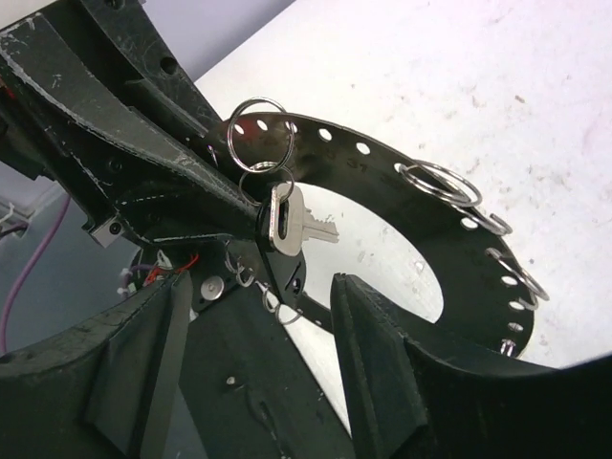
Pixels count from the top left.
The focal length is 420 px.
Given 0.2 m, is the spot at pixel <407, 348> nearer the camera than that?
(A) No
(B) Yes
B
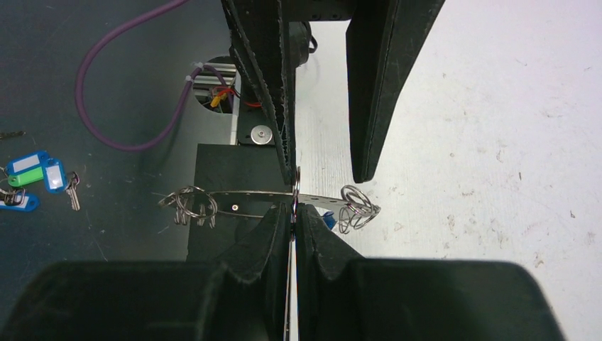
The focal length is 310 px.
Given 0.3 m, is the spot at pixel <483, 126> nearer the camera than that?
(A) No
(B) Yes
A
